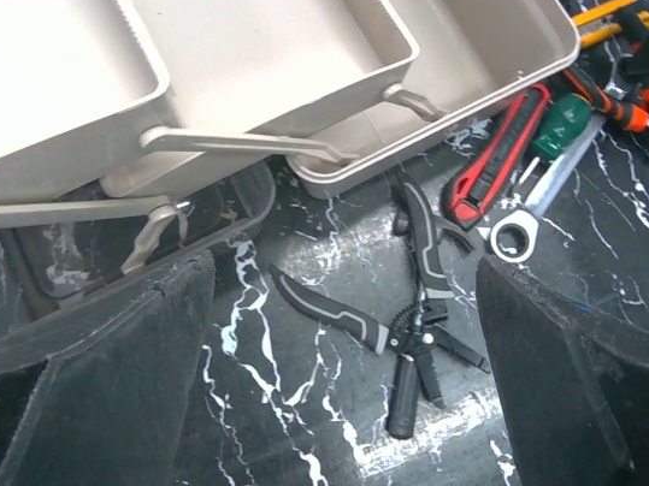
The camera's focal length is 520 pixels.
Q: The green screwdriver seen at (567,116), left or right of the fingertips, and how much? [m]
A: From here, 0.179m right.
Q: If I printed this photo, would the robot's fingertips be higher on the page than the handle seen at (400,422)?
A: Yes.
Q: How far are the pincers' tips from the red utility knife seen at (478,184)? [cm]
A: About 28.4cm from the red utility knife seen at (478,184).
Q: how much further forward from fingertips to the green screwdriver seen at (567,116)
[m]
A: Something like 0.242m.
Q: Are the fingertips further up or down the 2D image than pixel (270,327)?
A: In the 2D image, the fingertips appear further up.
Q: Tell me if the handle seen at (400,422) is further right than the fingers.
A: yes
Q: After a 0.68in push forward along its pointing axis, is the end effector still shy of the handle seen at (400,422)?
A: yes
